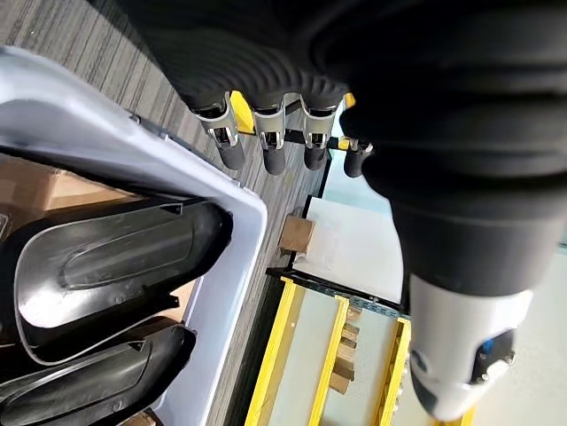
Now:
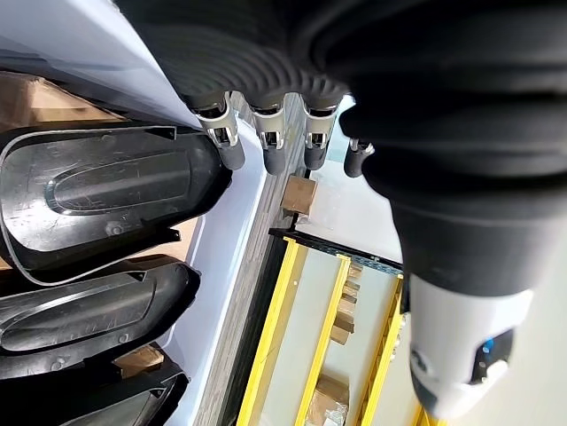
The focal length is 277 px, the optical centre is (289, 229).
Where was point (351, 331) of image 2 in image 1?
[351, 379]
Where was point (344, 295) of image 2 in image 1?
[343, 339]
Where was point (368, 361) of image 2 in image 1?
[368, 412]
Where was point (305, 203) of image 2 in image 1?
[302, 242]
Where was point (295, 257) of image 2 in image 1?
[292, 298]
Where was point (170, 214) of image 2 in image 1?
[171, 277]
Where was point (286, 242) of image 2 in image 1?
[283, 283]
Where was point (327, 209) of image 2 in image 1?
[324, 249]
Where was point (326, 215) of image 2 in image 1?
[324, 254]
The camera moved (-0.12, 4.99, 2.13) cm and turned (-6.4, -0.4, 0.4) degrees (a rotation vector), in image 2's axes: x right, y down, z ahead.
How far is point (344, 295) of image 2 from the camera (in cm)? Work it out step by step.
Same point in image 1: (343, 339)
Lens distortion: small
Corrected for the turn = (343, 339) rotated by (6.4, 0.4, -0.4) degrees = (344, 304)
Shift in y = 304 - 295 = 9 px, too small to triangulate
Depth by eye: about 130.1 cm
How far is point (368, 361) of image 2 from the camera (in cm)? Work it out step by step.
Same point in image 1: (368, 412)
Lens distortion: small
Corrected for the turn = (368, 412) rotated by (6.4, 0.4, -0.4) degrees = (366, 370)
Shift in y = 370 - 361 = 9 px, too small to triangulate
Depth by eye: about 125.7 cm
